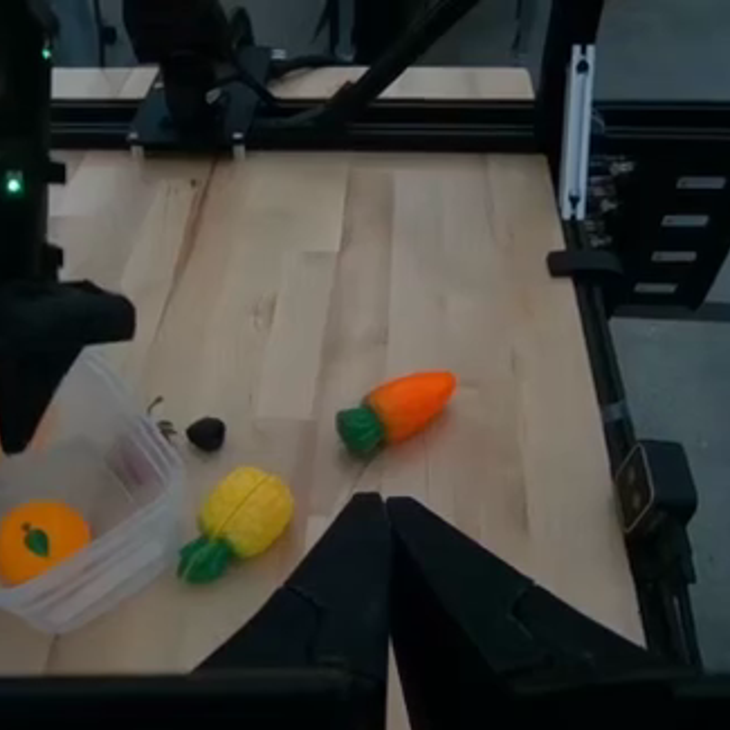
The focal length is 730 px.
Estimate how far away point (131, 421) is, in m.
0.42
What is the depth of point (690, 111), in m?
0.75
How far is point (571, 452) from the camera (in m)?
0.50
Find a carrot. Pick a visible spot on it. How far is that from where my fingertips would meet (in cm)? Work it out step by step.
Where the fingertips would meet: pixel (389, 537), depth ≈ 11.0 cm
Carrot: pixel (403, 405), depth ≈ 48.3 cm
Forward = object depth − fingertip depth = 48.3 − 11.0 = 37.3 cm
Right of the fingertips ≈ 4.4 cm
Down from the fingertips ≈ -2.2 cm
Total distance = √(forward² + right² + down²) = √(37.3² + 4.4² + (-2.2)²) = 37.6 cm
